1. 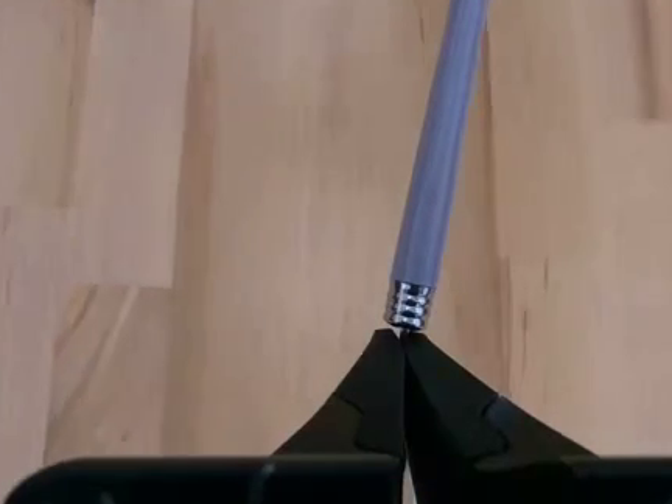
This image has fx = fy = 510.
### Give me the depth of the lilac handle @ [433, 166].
Roughly 107 mm from the viewpoint.

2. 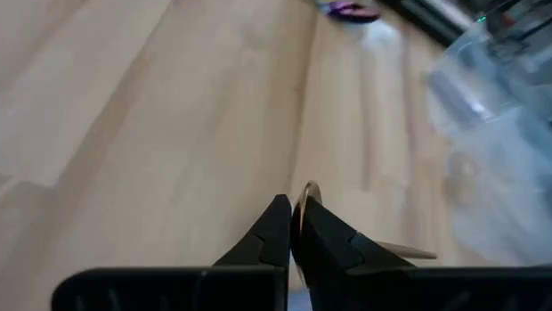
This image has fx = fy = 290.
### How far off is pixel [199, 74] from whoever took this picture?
The camera is 224 mm from pixel [199, 74].

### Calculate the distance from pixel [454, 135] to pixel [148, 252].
~386 mm

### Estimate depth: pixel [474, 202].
It's 337 mm away.

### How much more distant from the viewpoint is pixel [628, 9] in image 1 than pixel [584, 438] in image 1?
The gap is 38 mm.

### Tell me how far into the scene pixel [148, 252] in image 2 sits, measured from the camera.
Somewhere near 158 mm.

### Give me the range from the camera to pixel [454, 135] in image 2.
About 380 mm.

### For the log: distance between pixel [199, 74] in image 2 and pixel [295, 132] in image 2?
Looks like 90 mm.

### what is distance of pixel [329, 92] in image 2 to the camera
It's roughly 293 mm from the lens.

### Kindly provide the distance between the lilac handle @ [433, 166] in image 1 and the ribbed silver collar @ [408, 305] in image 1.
~30 mm

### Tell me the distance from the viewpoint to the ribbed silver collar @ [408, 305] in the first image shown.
It's 102 mm away.

